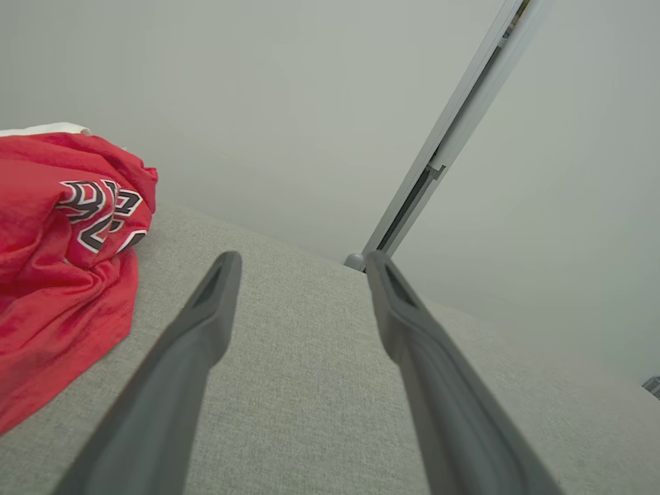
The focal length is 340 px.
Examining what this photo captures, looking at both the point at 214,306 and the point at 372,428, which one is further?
the point at 372,428

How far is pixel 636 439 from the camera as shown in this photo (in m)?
0.406

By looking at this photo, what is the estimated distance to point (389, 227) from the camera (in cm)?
80.6

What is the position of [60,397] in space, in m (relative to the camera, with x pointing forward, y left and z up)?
(0.183, 0.155, -0.087)

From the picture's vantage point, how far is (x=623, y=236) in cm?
81.6

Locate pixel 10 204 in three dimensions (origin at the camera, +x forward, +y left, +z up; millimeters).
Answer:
(179, 184, 25)

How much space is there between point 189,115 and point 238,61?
0.467 ft

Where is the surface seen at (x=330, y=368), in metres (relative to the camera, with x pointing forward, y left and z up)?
(0.286, 0.000, -0.103)

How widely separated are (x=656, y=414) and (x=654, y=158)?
1.783 feet

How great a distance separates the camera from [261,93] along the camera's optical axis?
622 mm

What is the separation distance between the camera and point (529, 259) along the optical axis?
2.761ft

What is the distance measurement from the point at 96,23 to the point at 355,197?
1.909 feet

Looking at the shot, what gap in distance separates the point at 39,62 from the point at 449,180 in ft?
2.765

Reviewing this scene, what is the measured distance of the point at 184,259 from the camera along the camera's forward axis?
1.079 feet

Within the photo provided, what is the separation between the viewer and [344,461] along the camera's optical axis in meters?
0.226

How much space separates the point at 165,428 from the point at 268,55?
0.661m

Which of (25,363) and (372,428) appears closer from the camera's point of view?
(25,363)

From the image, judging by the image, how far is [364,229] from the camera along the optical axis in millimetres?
778

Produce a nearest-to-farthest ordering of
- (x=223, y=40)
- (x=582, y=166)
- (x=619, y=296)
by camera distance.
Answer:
1. (x=223, y=40)
2. (x=582, y=166)
3. (x=619, y=296)

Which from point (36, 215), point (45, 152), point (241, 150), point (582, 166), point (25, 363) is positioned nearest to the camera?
point (25, 363)

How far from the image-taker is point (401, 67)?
2.017ft

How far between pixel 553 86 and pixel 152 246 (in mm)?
763

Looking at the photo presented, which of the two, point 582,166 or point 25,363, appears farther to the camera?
point 582,166
